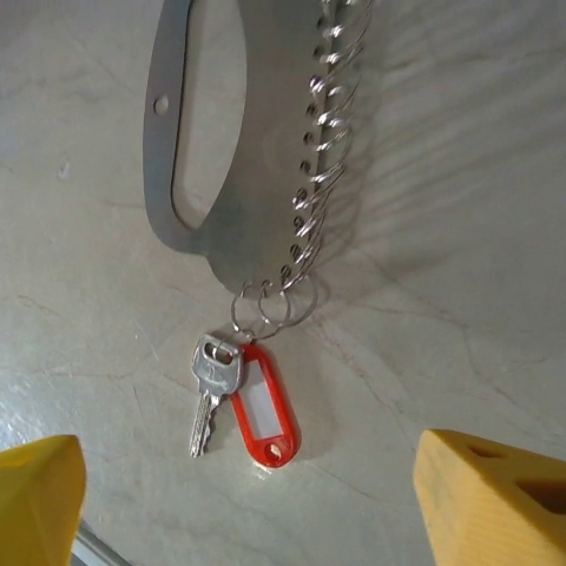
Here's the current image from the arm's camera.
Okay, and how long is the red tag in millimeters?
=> Estimated 45 mm.
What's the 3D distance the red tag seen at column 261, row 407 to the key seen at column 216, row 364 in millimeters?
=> Approximately 25 mm.
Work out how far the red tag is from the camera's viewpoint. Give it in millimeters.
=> I'd estimate 182 mm.
